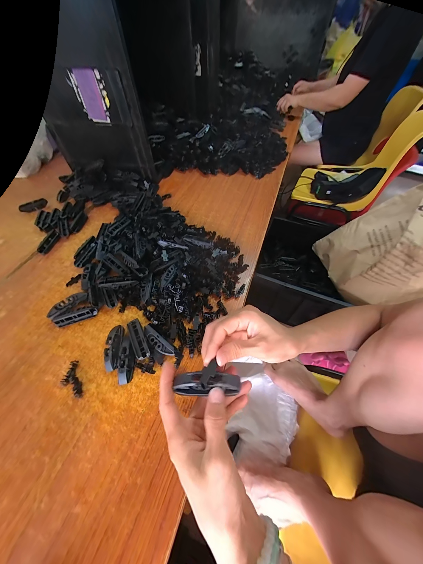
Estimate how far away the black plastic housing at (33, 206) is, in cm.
54.3
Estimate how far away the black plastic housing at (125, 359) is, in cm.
29.8
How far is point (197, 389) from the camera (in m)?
0.19
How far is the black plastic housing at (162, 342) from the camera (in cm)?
30.3
